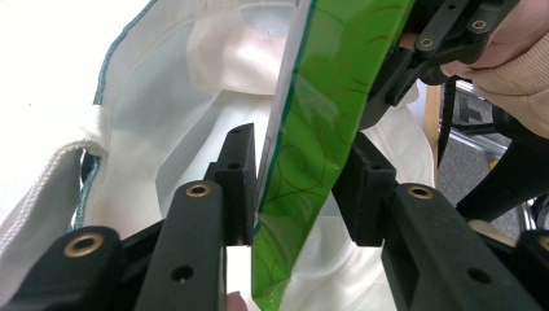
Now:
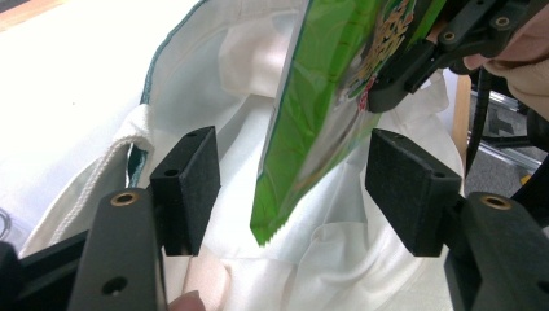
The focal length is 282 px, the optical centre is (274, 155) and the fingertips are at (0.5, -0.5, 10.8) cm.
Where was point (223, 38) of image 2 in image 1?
[189, 32]
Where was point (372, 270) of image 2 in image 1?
[348, 263]
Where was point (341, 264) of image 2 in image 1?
[317, 260]
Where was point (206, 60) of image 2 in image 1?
[172, 55]
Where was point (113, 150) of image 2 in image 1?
[57, 158]
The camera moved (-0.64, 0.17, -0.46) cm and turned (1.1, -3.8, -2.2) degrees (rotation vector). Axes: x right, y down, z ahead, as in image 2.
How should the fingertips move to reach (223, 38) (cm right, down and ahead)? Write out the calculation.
In image 1: (189, 32)
Lens distortion: small
Without the rotation = (189, 32) rotated by (-1.1, 3.8, 2.2) degrees = (214, 38)
Shift in x = 214 - 223 = -9 px, too small to triangulate
Depth: about 23.5 cm
Right of the camera = (x - centre x) * depth / focal length = (223 - 274) * 23.5 / 282 = -4.2 cm
Down from the camera = (y - centre y) * depth / focal length = (38 - 155) * 23.5 / 282 = -9.8 cm
From the fingertips = (right, down, depth) - fingertips = (-4.2, -9.8, 23.5) - (0.5, -0.5, 10.8) = (-4.7, -9.3, 12.7) cm
Between the fingers? no
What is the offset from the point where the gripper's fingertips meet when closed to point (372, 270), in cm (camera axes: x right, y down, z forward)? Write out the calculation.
In image 1: (348, 263)
Lens distortion: small
Without the rotation = (348, 263) rotated by (-1.1, 3.8, 2.2) degrees = (365, 275)
Shift in x = 365 - 372 = -7 px, too small to triangulate
Depth: about 17.3 cm
Right of the camera = (x - centre x) * depth / focal length = (372 - 274) * 17.3 / 282 = 6.0 cm
Down from the camera = (y - centre y) * depth / focal length = (270 - 155) * 17.3 / 282 = 7.1 cm
From the fingertips = (right, down, depth) - fingertips = (6.0, 7.1, 17.3) - (0.5, -0.5, 10.8) = (5.5, 7.6, 6.5) cm
Between the fingers? no
